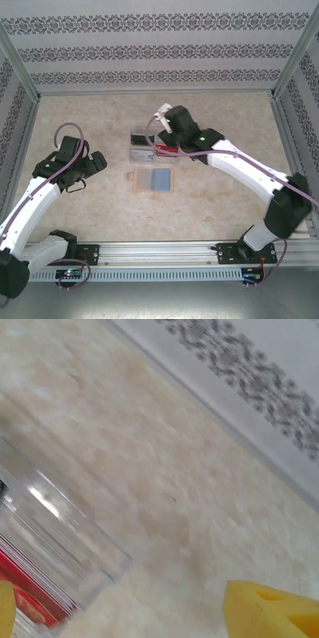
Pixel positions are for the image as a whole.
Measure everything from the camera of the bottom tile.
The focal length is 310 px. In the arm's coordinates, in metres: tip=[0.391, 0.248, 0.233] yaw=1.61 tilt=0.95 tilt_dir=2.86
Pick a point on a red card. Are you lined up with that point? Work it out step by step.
Red card: at (12, 574)
Spot straight below the gripper: (29, 611)
Error right in the picture ≈ -0.017 m
Error up in the picture ≈ 0.025 m
Picture right, in the arm's axes = (cos(yaw), sin(yaw)) = (cos(1.61), sin(1.61)) = (-0.039, 0.999)
Picture up, in the arm's axes = (-sin(yaw), cos(yaw)) = (-0.999, -0.039)
Move = error right * picture right + error up * picture up = -0.017 * (-0.039, 0.999) + 0.025 * (-0.999, -0.039) = (-0.024, -0.018) m
Goal = tip + move = (0.391, 0.248) + (-0.024, -0.018) = (0.367, 0.230) m
Distance to move = sqrt((-0.024)^2 + (-0.018)^2) = 0.030 m
Lined up (within 0.02 m)? 0.030 >= 0.02, so no
